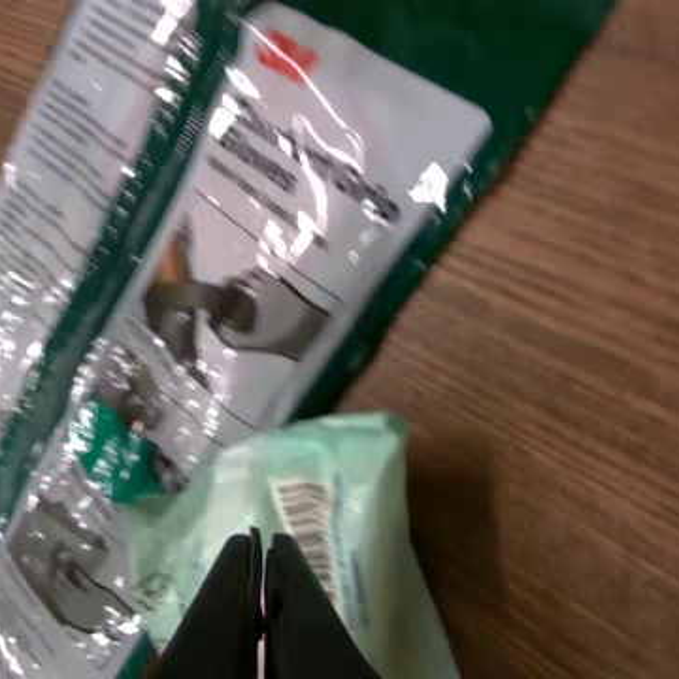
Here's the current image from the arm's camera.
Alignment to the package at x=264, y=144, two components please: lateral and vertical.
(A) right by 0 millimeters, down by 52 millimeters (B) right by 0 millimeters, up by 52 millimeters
B
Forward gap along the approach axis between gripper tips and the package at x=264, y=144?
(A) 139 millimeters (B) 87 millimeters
B
